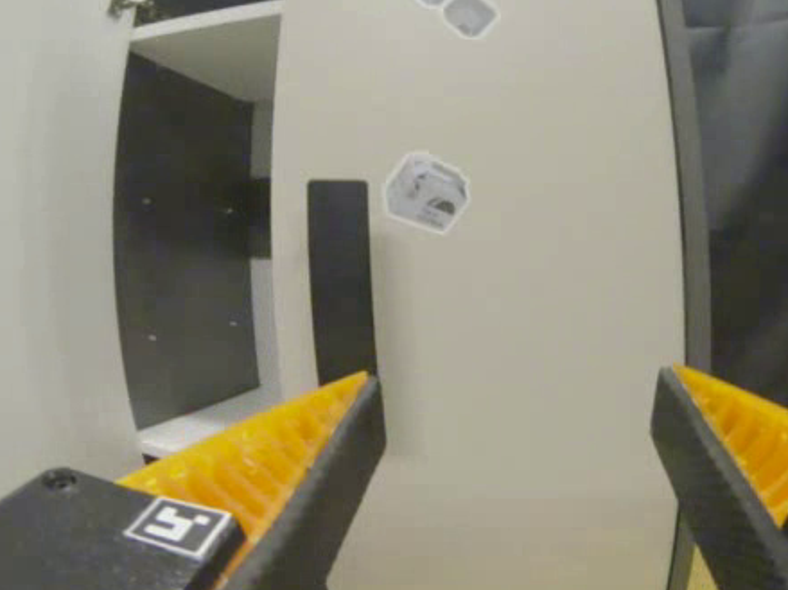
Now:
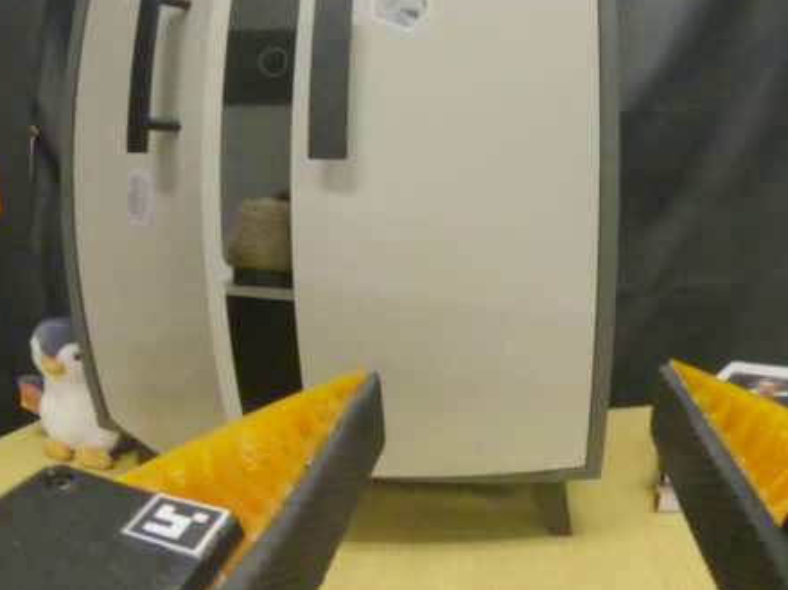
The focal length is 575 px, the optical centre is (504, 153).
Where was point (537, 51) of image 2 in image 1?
[605, 247]
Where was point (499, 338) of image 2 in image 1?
[566, 563]
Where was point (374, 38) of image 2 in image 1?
[393, 243]
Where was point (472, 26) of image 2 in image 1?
[518, 220]
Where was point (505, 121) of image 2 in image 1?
[567, 340]
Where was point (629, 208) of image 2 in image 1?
[726, 331]
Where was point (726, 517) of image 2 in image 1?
on the gripper
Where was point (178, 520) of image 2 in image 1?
on the gripper
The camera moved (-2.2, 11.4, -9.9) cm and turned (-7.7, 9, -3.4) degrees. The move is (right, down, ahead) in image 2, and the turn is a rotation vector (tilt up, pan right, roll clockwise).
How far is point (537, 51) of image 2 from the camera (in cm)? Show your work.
Same point in image 1: (605, 247)
Lens distortion: too large to triangulate
Estimated depth ≈ 45.4 cm
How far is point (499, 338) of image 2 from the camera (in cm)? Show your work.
Same point in image 1: (566, 563)
Lens distortion: too large to triangulate
Estimated depth ≈ 44.6 cm
